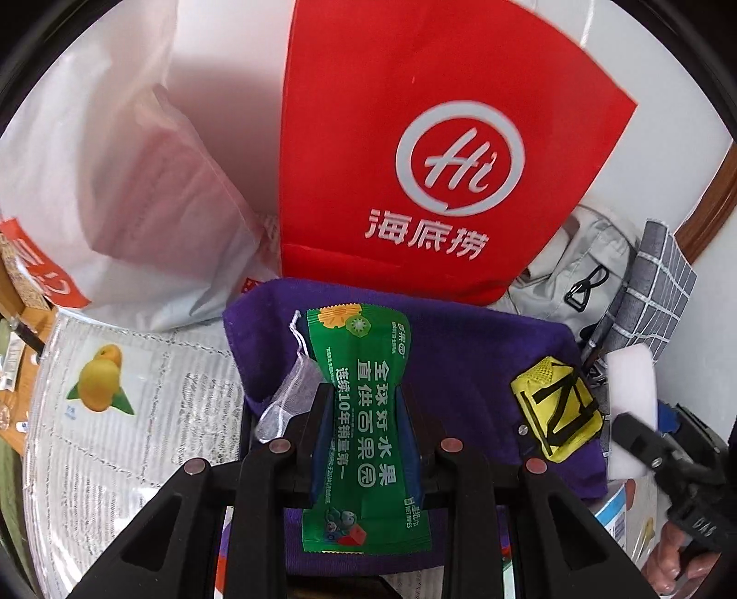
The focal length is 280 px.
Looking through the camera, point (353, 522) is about 9 cm away.
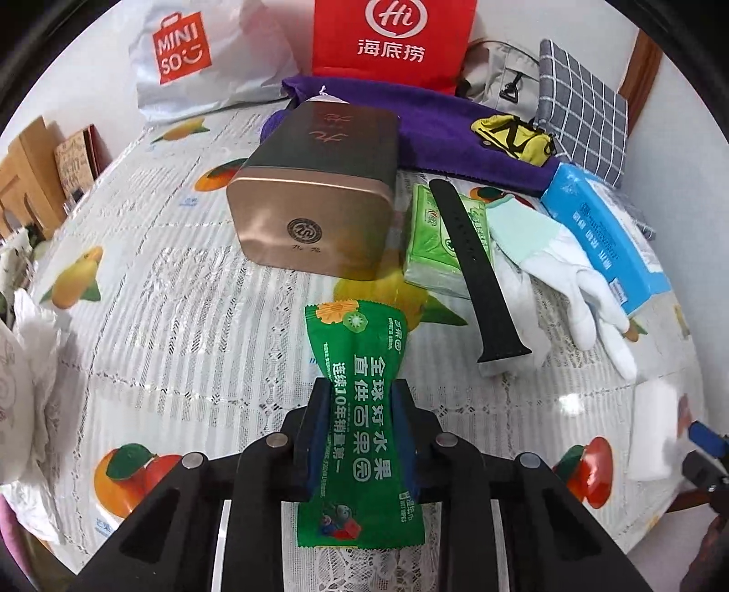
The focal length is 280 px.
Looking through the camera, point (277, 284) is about 15 cm away.
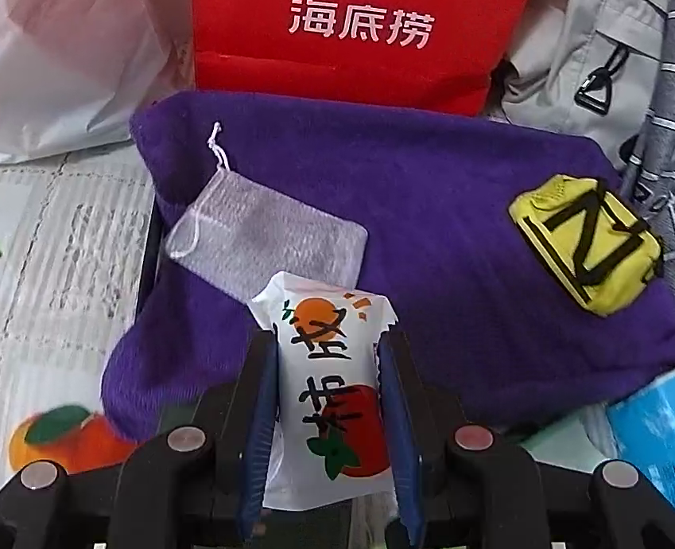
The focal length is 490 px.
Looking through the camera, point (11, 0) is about 17 cm away.
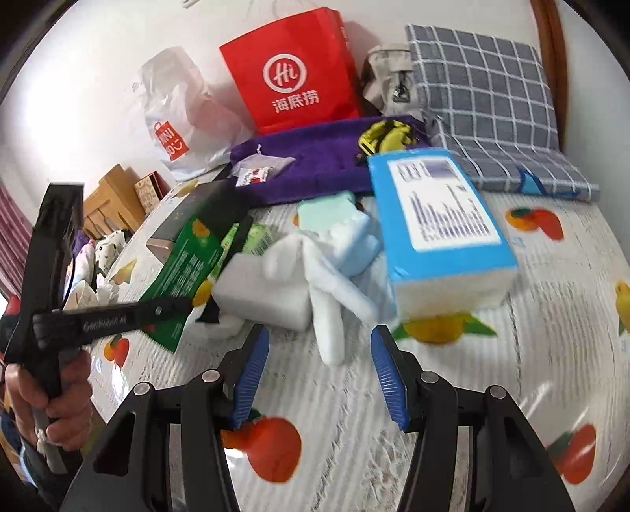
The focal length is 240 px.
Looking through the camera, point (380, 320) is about 18 cm away.
